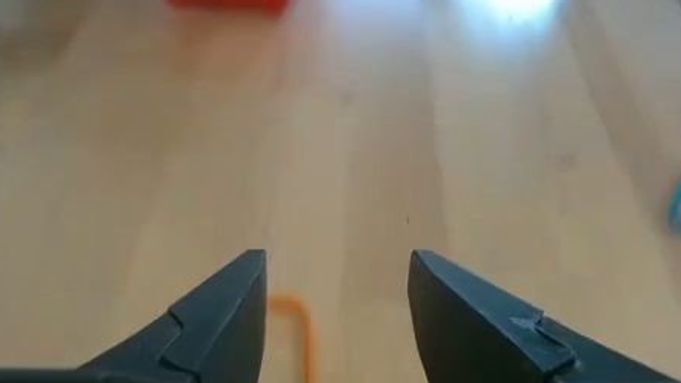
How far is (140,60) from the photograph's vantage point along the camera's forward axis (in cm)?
30.4

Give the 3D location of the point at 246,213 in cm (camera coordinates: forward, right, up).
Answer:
(23.5, -4.5, -1.0)

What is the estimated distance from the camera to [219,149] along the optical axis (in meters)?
0.259

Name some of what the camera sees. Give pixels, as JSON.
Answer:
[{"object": "orange rubber band", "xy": [294, 366]}]

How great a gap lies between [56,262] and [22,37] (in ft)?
0.628

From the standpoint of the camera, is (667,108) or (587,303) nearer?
(587,303)

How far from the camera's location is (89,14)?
0.334 metres

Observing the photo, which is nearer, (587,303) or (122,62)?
(587,303)

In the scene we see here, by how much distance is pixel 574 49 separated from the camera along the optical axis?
0.335 meters

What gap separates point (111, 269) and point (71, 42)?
186 mm

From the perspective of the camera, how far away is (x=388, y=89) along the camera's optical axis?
0.299m

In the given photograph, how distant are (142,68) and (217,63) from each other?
0.047m

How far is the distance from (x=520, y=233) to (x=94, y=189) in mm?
206

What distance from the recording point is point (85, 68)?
29.6 cm

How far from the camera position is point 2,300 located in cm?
19.7

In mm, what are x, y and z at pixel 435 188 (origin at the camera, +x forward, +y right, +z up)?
(252, 46, 2)

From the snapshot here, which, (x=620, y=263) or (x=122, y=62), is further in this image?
(x=122, y=62)

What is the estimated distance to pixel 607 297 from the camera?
22.0cm
